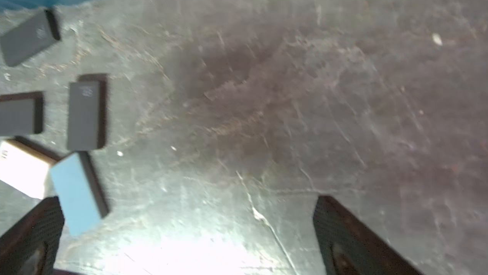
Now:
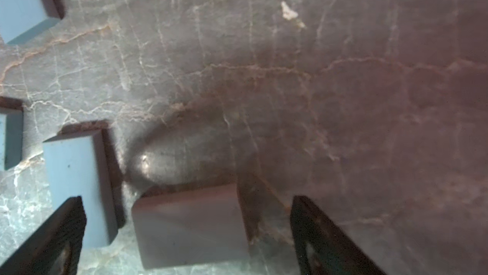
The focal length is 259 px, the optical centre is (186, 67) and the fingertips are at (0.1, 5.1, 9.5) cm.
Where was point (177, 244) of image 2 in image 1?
out of view
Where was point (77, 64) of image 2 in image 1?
[118, 248]
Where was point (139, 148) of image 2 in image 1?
out of view
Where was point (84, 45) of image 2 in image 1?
[124, 233]
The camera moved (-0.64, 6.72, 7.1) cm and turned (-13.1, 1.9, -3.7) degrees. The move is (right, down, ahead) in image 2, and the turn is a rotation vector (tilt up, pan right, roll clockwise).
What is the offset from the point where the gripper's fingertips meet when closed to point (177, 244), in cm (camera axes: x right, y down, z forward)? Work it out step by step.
Match in image 1: out of view, so can't triangulate
Estimated depth ~ 10.3 cm
Right of the camera ~ -0.4 cm
Down from the camera ~ 6.6 cm
From the fingertips = (right, down, depth) - fingertips = (-0.4, 6.6, 10.3) - (0.1, 5.1, 9.5) = (-0.5, 1.5, 0.8) cm
Would closing now pinch that exact spot? maybe
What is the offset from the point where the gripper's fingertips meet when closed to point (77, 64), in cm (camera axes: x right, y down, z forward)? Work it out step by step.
Match in image 1: (118, 248)
Lens distortion: small, but non-square pixels can throw off triangulation
Estimated depth ~ 11.8 cm
Right of the camera = (x - centre x) * depth / focal length = (77 - 186) * 11.8 / 259 = -5.0 cm
Down from the camera = (y - centre y) * depth / focal length = (64 - 67) * 11.8 / 259 = -0.1 cm
From the fingertips = (right, down, depth) - fingertips = (-5.0, -0.1, 11.8) - (0.1, 5.1, 9.5) = (-5.1, -5.2, 2.3) cm
Would closing now pinch that exact spot? no
